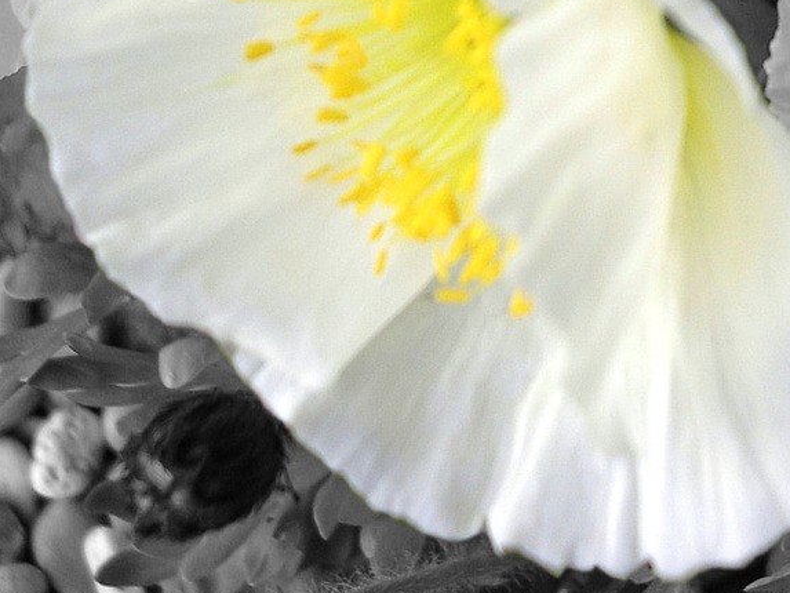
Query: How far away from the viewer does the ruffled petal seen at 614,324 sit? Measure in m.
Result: around 0.159 m
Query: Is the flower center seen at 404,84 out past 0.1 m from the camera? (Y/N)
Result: Y
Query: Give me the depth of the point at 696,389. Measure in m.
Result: around 0.162 m
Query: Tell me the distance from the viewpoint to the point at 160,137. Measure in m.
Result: around 0.173 m
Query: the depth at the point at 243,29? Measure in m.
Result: around 0.176 m
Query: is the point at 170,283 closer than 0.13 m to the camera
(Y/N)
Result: N
